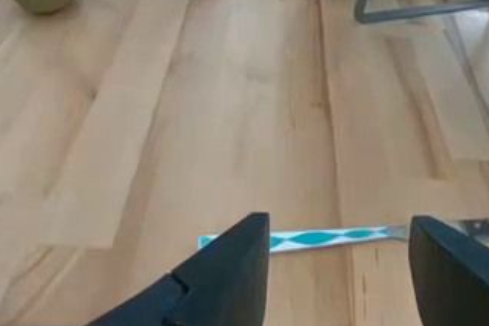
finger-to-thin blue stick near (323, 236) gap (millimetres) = 198
